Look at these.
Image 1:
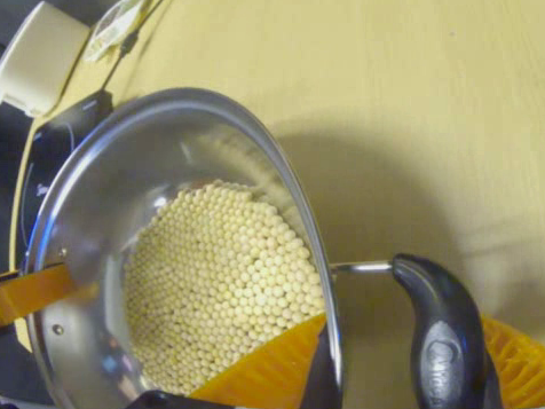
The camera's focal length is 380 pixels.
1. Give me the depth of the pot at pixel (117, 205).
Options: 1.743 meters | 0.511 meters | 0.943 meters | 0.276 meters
0.276 meters
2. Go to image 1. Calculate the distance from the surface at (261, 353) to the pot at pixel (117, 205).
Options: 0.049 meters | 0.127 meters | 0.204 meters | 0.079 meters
0.204 meters
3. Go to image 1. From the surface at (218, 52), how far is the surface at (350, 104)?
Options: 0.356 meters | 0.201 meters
0.201 meters
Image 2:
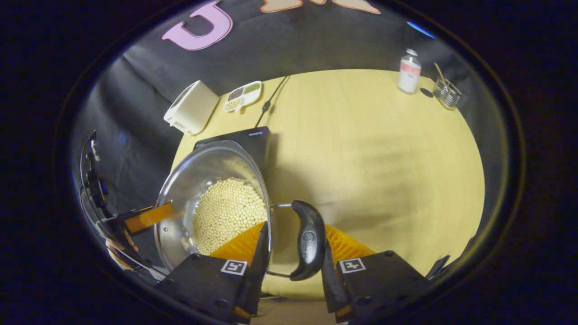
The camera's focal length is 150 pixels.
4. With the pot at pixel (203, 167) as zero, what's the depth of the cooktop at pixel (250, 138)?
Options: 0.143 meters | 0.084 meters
0.084 meters
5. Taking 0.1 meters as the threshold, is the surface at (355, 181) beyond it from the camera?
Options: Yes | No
Yes
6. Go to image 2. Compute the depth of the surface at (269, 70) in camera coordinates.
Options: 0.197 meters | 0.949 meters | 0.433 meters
0.433 meters
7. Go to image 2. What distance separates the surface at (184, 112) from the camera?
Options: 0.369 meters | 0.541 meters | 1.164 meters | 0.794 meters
0.369 meters
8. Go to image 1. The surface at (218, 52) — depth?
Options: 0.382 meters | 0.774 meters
0.382 meters
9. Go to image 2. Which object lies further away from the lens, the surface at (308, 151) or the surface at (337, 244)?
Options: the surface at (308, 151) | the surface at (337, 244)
the surface at (308, 151)
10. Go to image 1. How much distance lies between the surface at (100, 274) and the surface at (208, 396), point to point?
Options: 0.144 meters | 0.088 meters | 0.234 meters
0.234 meters
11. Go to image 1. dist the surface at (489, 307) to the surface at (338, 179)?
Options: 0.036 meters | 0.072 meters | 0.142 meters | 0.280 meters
0.142 meters
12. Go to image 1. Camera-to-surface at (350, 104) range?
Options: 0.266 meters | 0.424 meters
0.266 meters
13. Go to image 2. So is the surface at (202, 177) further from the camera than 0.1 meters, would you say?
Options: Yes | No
Yes
